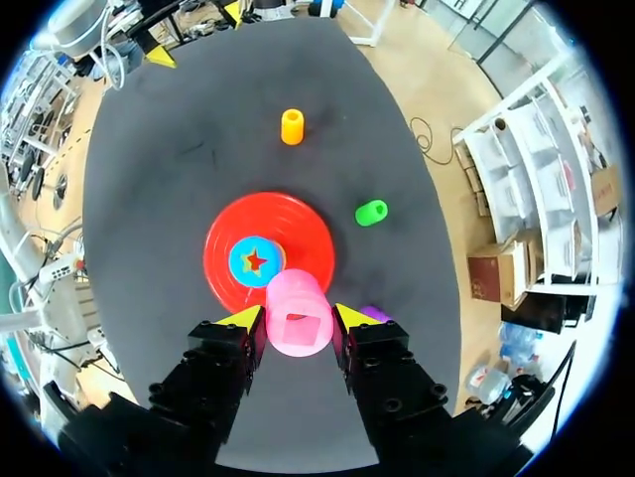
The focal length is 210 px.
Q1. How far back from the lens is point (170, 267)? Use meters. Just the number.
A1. 0.261

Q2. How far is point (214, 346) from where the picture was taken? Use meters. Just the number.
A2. 0.071

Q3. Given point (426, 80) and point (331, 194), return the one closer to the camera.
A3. point (331, 194)

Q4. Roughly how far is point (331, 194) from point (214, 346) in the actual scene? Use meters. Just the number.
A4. 0.247

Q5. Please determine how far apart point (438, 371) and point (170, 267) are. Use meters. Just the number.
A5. 0.494

